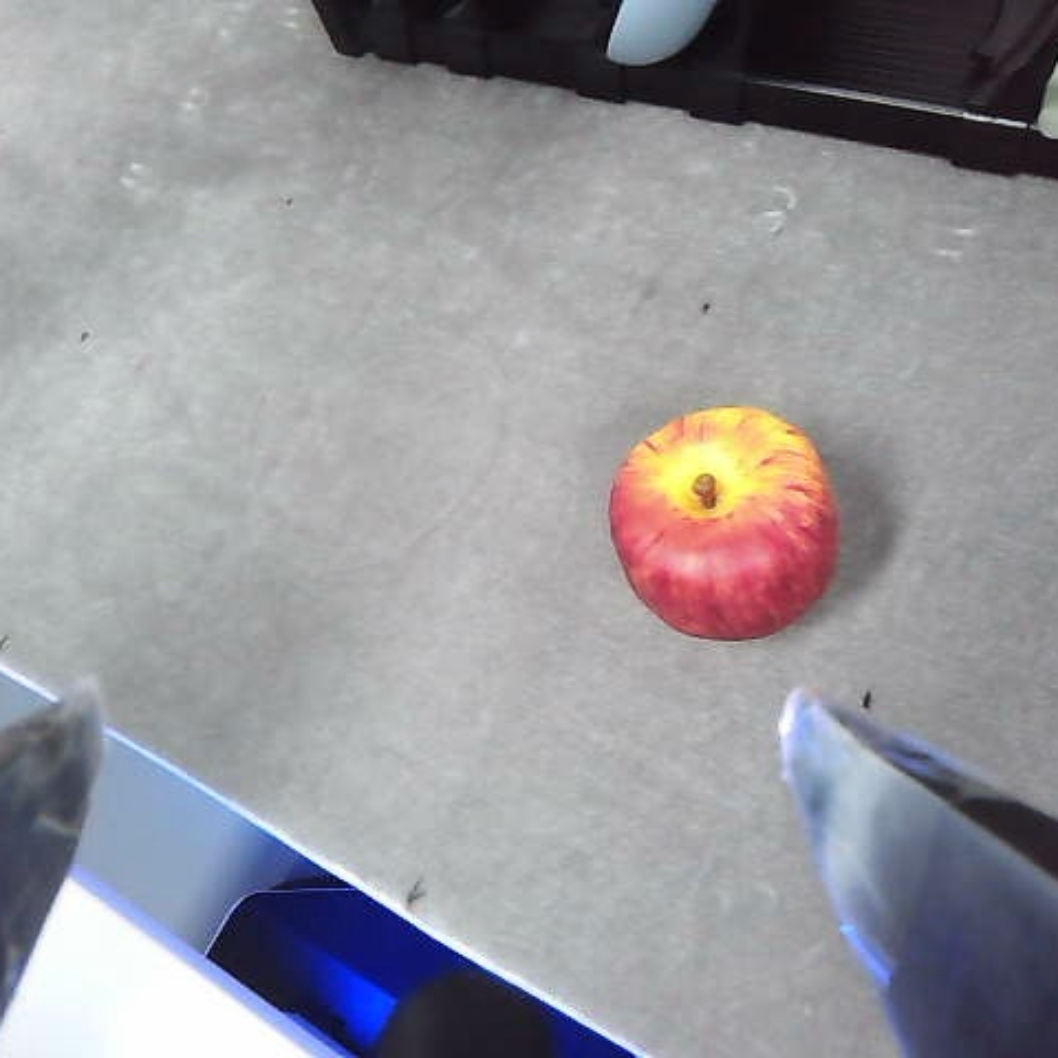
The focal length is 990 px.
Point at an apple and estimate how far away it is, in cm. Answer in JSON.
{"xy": [726, 519], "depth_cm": 29.6}
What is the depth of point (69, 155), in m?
0.562
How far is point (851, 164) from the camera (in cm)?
40.7
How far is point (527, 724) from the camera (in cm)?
35.6
